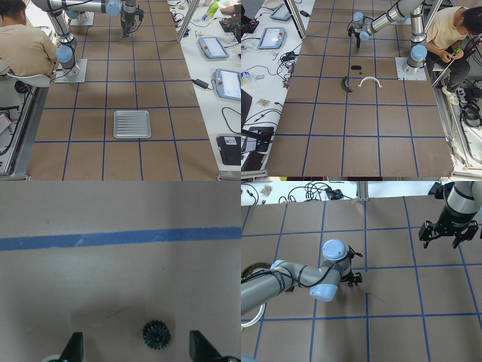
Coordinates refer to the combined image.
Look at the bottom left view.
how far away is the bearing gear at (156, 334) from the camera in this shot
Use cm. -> Approximately 14.7 centimeters
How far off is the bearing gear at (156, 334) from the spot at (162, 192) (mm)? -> Approximately 114 millimeters
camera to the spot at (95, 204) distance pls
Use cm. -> Approximately 13.3 centimeters
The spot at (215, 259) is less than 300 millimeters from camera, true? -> Yes
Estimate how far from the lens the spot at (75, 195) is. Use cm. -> Approximately 13.2 centimeters
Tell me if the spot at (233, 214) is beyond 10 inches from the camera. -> No
